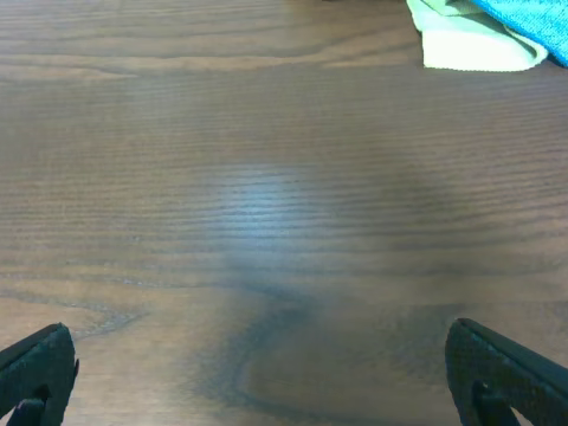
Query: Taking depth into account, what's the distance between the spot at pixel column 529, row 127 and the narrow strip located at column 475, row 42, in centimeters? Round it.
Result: Just about 8 centimeters.
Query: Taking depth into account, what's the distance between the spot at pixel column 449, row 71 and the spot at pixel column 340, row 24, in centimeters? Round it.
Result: Just about 9 centimeters.
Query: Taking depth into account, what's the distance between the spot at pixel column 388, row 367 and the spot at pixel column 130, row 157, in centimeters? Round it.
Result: Just about 19 centimeters.
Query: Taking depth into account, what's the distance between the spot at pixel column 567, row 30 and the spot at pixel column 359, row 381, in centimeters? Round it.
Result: Just about 27 centimeters.
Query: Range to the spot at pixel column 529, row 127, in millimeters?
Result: I'd say 256 millimeters.
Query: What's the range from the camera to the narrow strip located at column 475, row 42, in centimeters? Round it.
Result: Maybe 29 centimeters.
